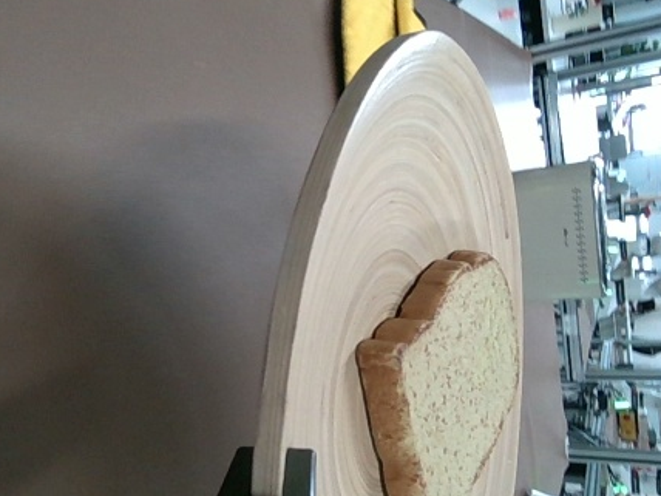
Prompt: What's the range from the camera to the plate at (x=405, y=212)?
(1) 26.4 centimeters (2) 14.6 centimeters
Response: 1

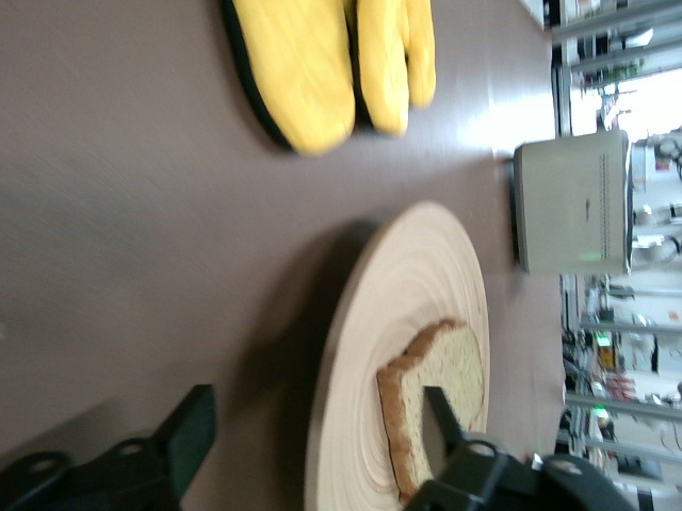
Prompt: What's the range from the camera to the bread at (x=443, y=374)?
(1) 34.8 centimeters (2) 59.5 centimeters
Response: 1

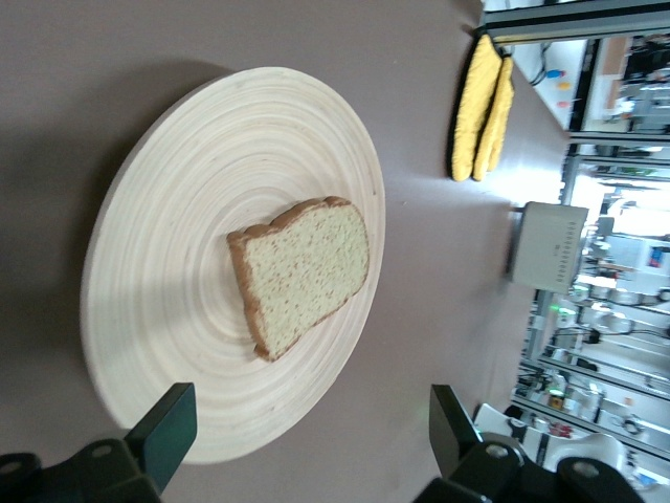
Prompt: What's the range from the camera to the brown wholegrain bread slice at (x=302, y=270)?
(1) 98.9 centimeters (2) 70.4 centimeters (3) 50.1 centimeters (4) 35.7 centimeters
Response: 4

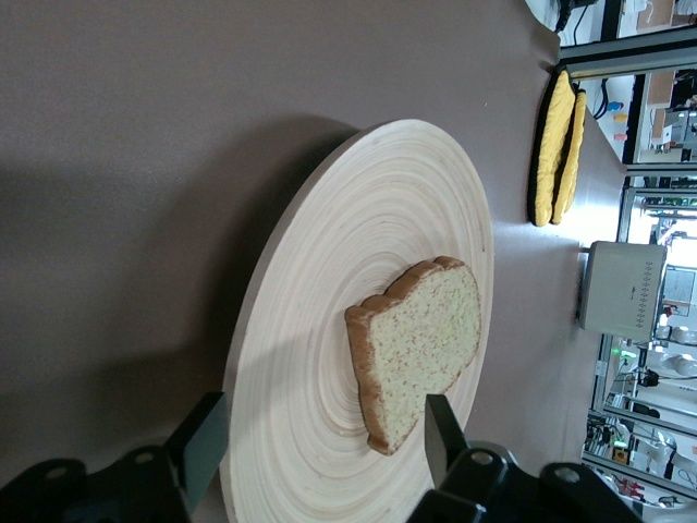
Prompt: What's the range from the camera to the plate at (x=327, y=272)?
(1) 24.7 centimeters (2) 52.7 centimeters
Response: 1

